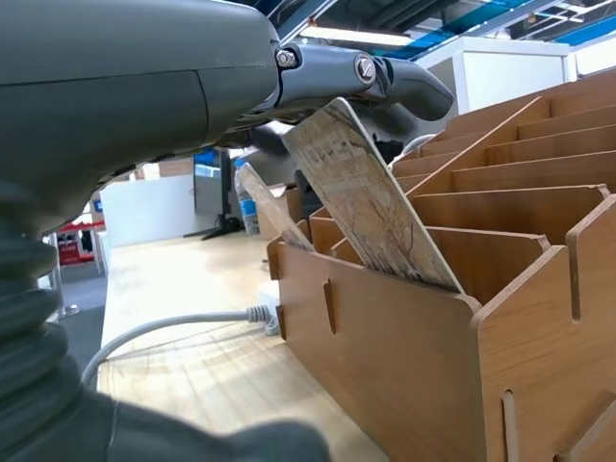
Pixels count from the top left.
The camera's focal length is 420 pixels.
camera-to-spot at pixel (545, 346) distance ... 98 mm
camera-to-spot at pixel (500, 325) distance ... 92 mm
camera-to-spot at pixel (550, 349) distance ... 99 mm
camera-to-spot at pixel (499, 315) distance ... 92 mm
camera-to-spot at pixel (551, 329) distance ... 98 mm
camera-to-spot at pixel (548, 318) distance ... 97 mm
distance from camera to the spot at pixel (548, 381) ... 99 mm
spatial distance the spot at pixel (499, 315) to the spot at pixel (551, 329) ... 18 mm
